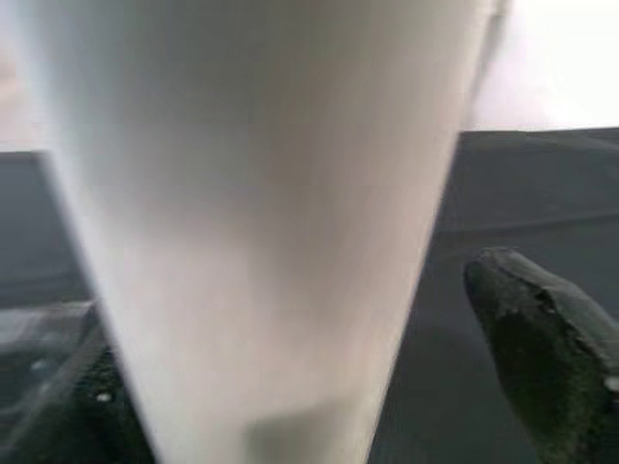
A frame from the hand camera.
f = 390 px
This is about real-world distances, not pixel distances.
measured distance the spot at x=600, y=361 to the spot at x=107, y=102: 7.4cm
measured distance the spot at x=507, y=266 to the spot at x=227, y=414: 6.1cm
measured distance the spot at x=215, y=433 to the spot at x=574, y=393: 5.7cm
